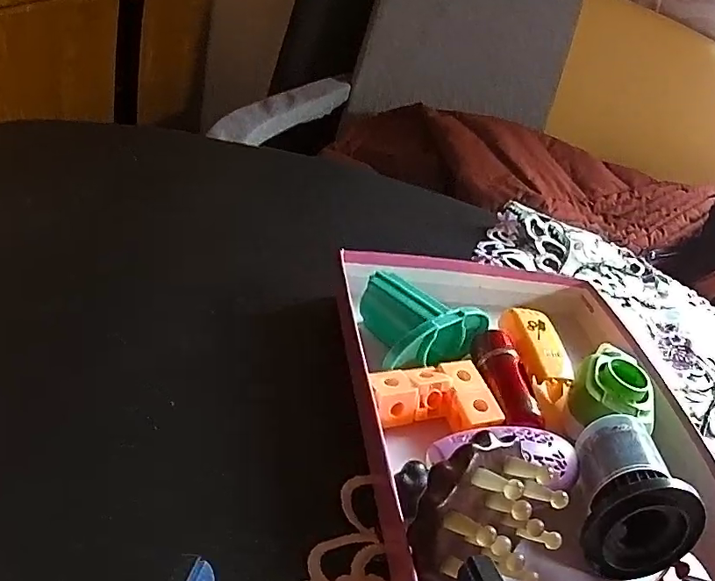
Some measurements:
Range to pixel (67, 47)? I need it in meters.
0.858
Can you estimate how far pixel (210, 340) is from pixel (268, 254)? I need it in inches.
4.1
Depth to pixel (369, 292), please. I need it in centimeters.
30.6
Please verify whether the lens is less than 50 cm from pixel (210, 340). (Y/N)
Y
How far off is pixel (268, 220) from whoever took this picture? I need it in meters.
0.425
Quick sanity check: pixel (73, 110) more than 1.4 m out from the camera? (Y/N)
N
